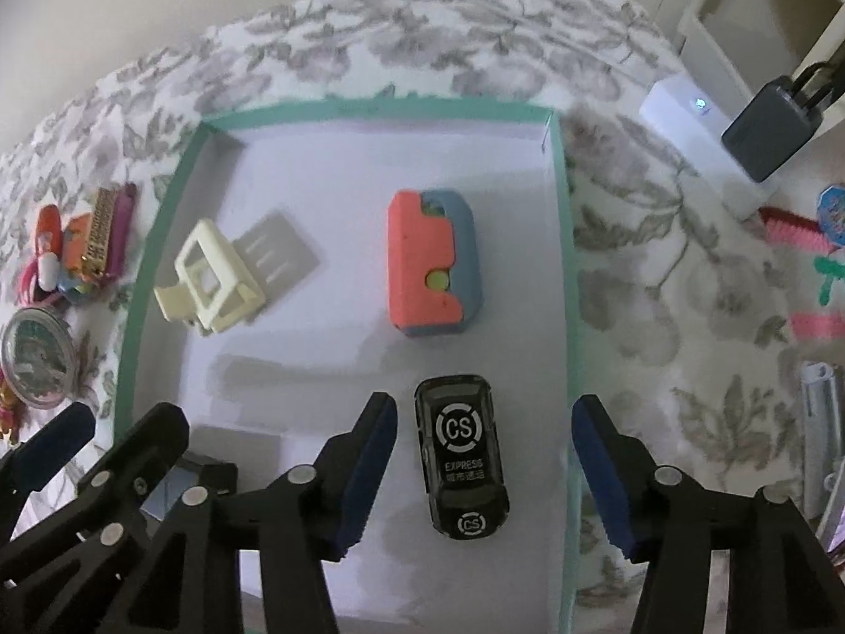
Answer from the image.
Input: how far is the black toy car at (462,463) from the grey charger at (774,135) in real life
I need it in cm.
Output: ~24.1 centimeters.
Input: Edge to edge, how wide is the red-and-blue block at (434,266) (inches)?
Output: ~1.6 inches.
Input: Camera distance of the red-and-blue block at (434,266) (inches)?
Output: ~6.5 inches.
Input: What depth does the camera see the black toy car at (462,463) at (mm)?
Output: ~134 millimeters.
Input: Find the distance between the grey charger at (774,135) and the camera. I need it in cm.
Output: ~16.2 centimeters.
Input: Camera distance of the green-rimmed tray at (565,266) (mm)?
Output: ~171 millimeters.
